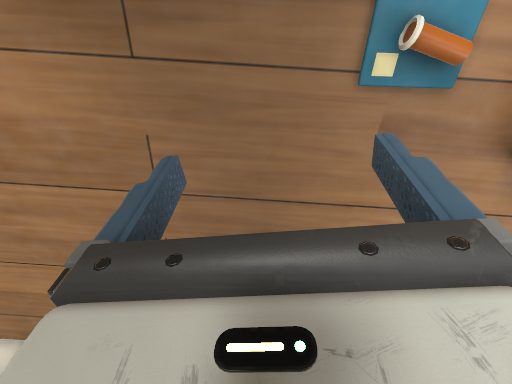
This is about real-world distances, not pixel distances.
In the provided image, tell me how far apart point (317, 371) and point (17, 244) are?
96.1cm

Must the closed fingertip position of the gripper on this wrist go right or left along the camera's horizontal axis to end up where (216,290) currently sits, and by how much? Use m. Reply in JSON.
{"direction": "left", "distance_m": 0.020}

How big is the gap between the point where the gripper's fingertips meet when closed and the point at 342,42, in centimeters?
37.9

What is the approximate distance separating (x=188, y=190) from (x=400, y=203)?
54.3 cm

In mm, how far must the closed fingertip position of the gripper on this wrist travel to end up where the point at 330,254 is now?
100

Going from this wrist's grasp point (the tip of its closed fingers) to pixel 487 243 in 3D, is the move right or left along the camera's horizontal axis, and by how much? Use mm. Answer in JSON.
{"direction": "right", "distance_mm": 44}

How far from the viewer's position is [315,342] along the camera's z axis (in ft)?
0.17

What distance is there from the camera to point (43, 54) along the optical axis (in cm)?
47.2

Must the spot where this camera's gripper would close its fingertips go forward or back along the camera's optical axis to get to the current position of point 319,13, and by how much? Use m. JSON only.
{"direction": "forward", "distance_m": 0.260}

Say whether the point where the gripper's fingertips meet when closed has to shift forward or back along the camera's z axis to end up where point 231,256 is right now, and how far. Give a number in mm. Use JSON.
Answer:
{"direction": "back", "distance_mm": 89}

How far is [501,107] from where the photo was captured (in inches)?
19.34

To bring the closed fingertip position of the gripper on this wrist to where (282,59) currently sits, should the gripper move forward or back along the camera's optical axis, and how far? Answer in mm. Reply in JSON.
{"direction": "forward", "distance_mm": 299}

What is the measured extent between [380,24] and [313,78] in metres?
0.12

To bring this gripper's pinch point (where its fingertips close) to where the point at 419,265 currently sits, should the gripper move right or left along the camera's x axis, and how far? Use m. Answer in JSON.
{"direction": "right", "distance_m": 0.026}

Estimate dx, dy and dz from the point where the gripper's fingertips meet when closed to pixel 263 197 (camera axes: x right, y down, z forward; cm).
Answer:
(0.6, 3.1, 46.2)

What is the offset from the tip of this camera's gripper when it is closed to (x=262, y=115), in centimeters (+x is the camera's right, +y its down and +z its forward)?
(0.2, -12.4, 35.5)

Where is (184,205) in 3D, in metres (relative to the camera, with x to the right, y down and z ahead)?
(-0.166, 0.031, 0.647)

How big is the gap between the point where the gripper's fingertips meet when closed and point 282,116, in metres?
0.38

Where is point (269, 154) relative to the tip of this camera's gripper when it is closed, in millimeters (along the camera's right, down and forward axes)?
(17, -57, 400)

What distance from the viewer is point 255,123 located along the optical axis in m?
0.53
